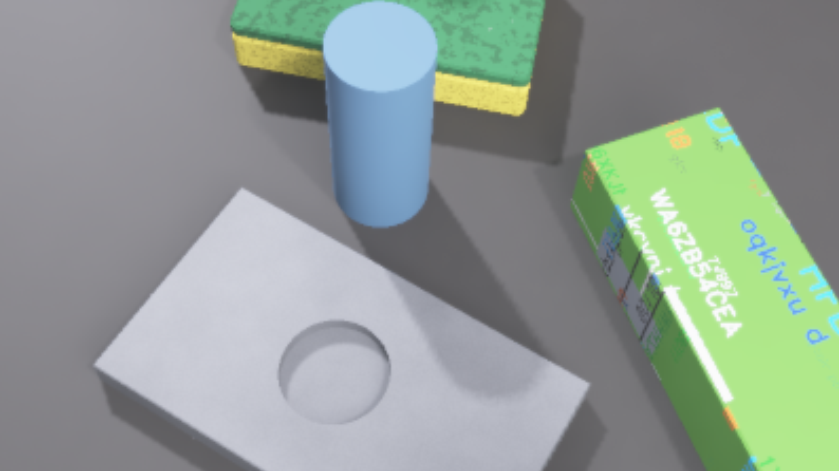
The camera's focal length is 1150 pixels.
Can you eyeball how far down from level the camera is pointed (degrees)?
61
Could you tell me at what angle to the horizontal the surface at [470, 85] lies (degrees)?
89
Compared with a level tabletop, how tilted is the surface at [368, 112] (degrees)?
90
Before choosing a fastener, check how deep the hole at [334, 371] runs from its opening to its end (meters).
0.006
